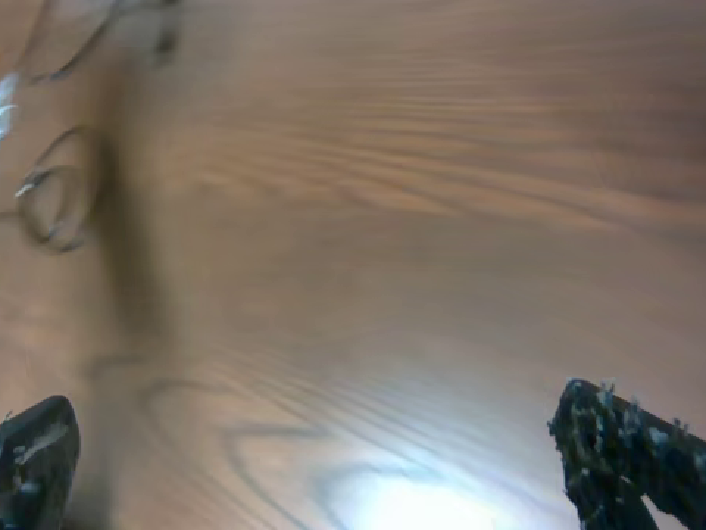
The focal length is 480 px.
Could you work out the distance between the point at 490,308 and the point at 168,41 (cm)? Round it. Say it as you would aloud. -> Forty-eight centimetres.
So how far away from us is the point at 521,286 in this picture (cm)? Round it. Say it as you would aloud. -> Thirty-three centimetres.
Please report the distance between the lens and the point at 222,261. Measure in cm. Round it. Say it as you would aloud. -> Forty-four centimetres.
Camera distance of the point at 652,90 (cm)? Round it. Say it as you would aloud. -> Thirty-two centimetres.
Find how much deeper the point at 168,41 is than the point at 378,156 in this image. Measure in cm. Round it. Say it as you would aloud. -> Fifteen centimetres.
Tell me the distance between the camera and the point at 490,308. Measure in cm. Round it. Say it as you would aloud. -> Thirty-four centimetres.
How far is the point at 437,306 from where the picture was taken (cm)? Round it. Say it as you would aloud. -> Thirty-five centimetres.
